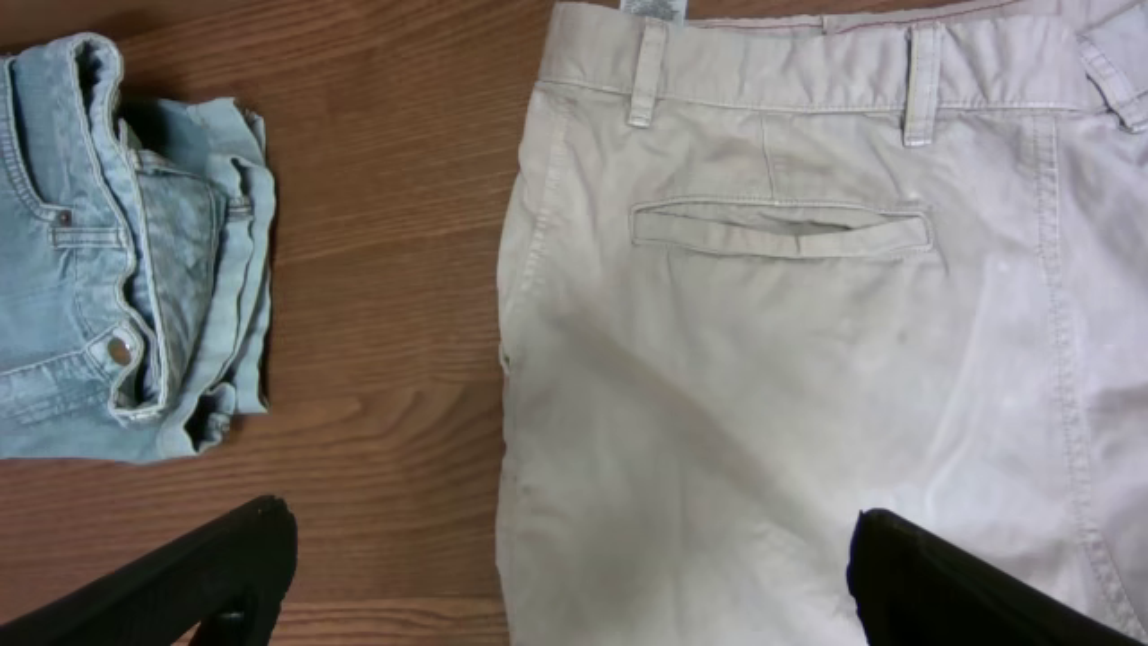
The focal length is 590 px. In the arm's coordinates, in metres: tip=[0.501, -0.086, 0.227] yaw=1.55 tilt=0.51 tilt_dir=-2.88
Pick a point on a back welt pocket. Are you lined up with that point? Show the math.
Back welt pocket: at (711, 225)
Going straight down, the gripper lands at: (640, 400)
Error right in the picture ≈ 0.039 m
Error up in the picture ≈ 0.097 m
Picture right, in the arm's axes = (cos(yaw), sin(yaw)) = (cos(1.55), sin(1.55)) = (0.021, 1.000)
Picture up, in the arm's axes = (-sin(yaw), cos(yaw)) = (-1.000, 0.021)
Move = error right · picture right + error up · picture up = 0.039 · (0.021, 1.000) + 0.097 · (-1.000, 0.021) = (-0.096, 0.041) m
Target = tip + move = (0.501, -0.086) + (-0.096, 0.041) = (0.405, -0.045) m
Length of the move = √((-0.096)² + 0.041²) = 0.104 m
Lined up (within 0.02 m)? 0.104 ≥ 0.02, so no
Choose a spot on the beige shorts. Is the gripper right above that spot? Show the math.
Beige shorts: at (822, 261)
Going straight down, the gripper lands at: (640, 400)
Error right in the picture ≈ 0.096 m
Error up in the picture ≈ 0.076 m
Picture right, in the arm's axes = (cos(yaw), sin(yaw)) = (cos(1.55), sin(1.55)) = (0.021, 1.000)
Picture up, in the arm's axes = (-sin(yaw), cos(yaw)) = (-1.000, 0.021)
Move = error right · picture right + error up · picture up = 0.096 · (0.021, 1.000) + 0.076 · (-1.000, 0.021) = (-0.074, 0.098) m
Target = tip + move = (0.501, -0.086) + (-0.074, 0.098) = (0.427, 0.012) m
Length of the move = √((-0.074)² + 0.098²) = 0.123 m
Lined up (within 0.02 m)? 0.123 ≥ 0.02, so no
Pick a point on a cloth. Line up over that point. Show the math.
Cloth: at (137, 185)
Going straight down, the gripper lands at: (640, 400)
Error right in the picture ≈ -0.260 m
Error up in the picture ≈ 0.113 m
Picture right, in the arm's axes = (cos(yaw), sin(yaw)) = (cos(1.55), sin(1.55)) = (0.021, 1.000)
Picture up, in the arm's axes = (-sin(yaw), cos(yaw)) = (-1.000, 0.021)
Move = error right · picture right + error up · picture up = -0.260 · (0.021, 1.000) + 0.113 · (-1.000, 0.021) = (-0.118, -0.258) m
Target = tip + move = (0.501, -0.086) + (-0.118, -0.258) = (0.383, -0.344) m
Length of the move = √((-0.118)² + (-0.258)²) = 0.284 m
Lined up before the move (within 0.02 m)? 0.284 ≥ 0.02, so no
